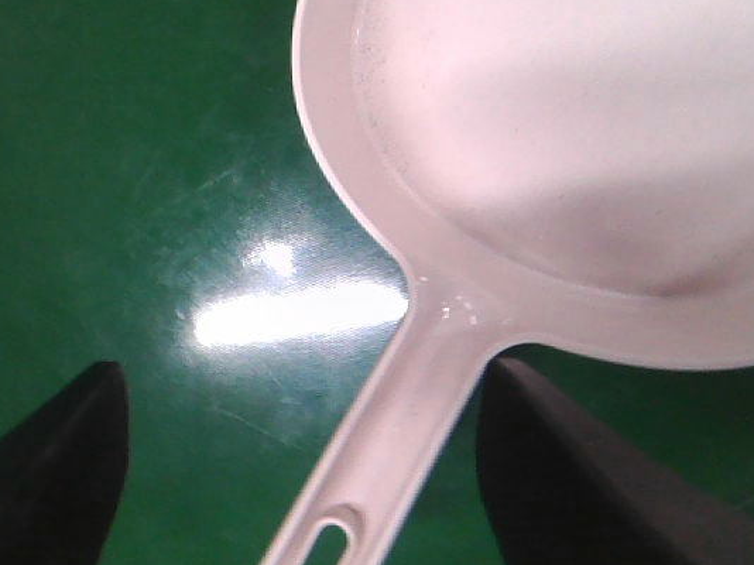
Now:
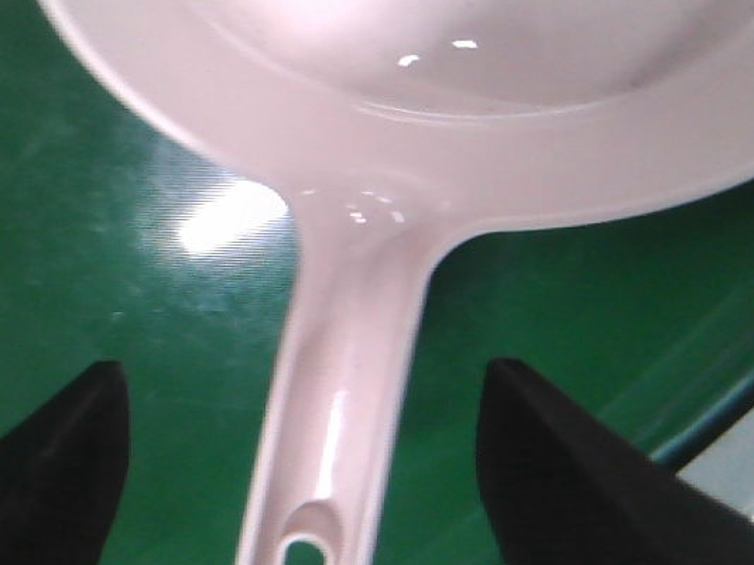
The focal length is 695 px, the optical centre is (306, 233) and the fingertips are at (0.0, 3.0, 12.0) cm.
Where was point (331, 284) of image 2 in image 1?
[418, 348]
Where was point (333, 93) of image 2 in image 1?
[454, 230]
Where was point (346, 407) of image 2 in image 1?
[396, 442]
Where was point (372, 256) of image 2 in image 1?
[451, 340]
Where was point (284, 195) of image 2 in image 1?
[410, 277]
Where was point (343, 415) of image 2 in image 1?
[391, 448]
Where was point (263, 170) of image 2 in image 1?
[401, 253]
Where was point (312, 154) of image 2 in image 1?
[432, 261]
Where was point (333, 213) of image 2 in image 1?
[432, 302]
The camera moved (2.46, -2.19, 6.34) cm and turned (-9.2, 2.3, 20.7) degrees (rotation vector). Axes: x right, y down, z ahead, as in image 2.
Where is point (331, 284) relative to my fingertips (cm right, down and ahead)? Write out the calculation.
Match in image 1: (418, 348)
Lens distortion: small
With the camera's turn undone = (418, 348) rotated by (9.2, -2.3, -20.7) degrees = (402, 196)
Shift in y = 196 - 284 = -88 px
Pixels from centre = 196 - 233 = -37 px
Depth = (focal length * move down - pixels from centre * move ahead) / shift = (695 * (-2.19) - (-37) * 6.34) / (-88) = (-1522.05 - (-234.58)) / (-88) = -1287.47 / (-88) = 14.6 cm
Right of the camera = (x - centre x) * depth / focal length = (331 - 306) * 14.6 / 695 = 0.5 cm
Down from the camera = (y - centre y) * depth / focal length = (284 - 233) * 14.6 / 695 = 1.1 cm
From the fingertips = (right, down, depth) - fingertips = (0.5, 1.1, 14.6) - (0.0, 3.0, 12.0) = (0.5, -1.9, 2.6) cm
Between the fingers? no
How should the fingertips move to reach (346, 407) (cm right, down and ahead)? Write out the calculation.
Match in image 1: (396, 442)
Lens distortion: small
With the camera's turn undone = (396, 442) rotated by (9.2, -2.3, -20.7) degrees = (412, 288)
Shift in y = 288 - 407 = -119 px
Pixels from centre = 288 - 233 = 55 px
Depth = (focal length * move down - pixels from centre * move ahead) / shift = (695 * (-2.19) - 55 * 6.34) / (-119) = (-1522.05 - 348.7) / (-119) = -1870.75 / (-119) = 15.7 cm
Right of the camera = (x - centre x) * depth / focal length = (346 - 306) * 15.7 / 695 = 0.9 cm
Down from the camera = (y - centre y) * depth / focal length = (407 - 233) * 15.7 / 695 = 3.9 cm
From the fingertips = (right, down, depth) - fingertips = (0.9, 3.9, 15.7) - (0.0, 3.0, 12.0) = (0.9, 0.9, 3.7) cm
Between the fingers? no
